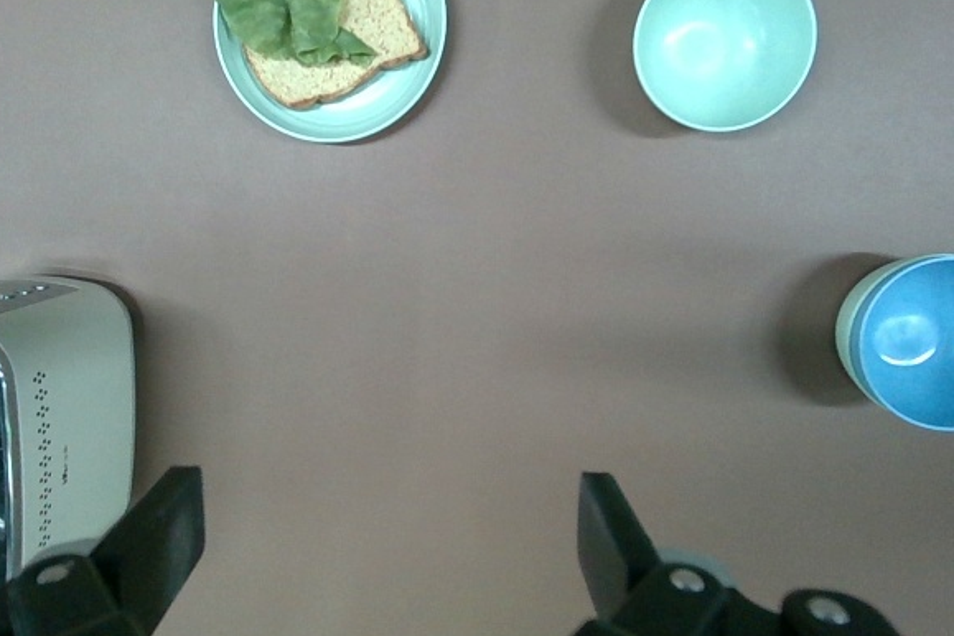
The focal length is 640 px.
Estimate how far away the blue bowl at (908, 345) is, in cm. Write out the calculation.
Actual span ~ 12.1 cm
Edges: (894, 264), (894, 414)
Span in the image = 414 - 264 = 150 px
Depth = focal length * actual span / span in the image = 640 * 12.1 / 150 = 51.6 cm
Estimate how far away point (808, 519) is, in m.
0.577
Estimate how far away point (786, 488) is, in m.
0.576
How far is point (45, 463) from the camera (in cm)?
48.3
